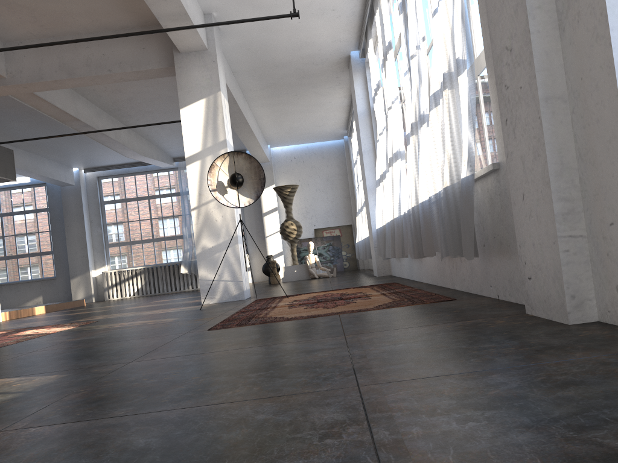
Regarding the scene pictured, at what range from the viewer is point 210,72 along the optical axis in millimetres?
7340

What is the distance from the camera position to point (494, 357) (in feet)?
5.96

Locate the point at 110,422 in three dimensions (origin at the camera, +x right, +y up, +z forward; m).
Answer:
(-0.65, -0.53, 1.56)

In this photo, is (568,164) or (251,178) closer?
(568,164)

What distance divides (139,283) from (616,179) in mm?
15357

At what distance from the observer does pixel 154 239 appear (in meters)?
16.1

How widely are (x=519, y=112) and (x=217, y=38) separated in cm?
612

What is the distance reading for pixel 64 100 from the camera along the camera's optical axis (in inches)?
361

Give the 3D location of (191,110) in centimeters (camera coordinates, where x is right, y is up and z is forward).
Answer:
(-192, 183, 732)

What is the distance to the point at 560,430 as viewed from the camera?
1.08m

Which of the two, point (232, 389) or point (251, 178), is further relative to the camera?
point (251, 178)

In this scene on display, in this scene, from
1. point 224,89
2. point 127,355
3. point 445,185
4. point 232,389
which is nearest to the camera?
point 232,389

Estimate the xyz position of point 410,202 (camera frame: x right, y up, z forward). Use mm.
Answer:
(780, 399, 5283)

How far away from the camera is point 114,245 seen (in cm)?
1608

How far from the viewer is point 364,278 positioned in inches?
362

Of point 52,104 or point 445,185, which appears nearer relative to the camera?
point 445,185

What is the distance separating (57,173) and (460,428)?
1579cm

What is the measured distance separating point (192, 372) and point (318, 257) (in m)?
13.7

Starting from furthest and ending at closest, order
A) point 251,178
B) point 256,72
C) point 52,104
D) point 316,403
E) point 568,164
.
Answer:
point 256,72 > point 52,104 > point 251,178 > point 568,164 > point 316,403

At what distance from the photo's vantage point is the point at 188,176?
729cm

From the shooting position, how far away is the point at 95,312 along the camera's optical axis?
8.82 m

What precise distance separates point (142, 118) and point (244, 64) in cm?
356

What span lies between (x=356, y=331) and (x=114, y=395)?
4.21ft
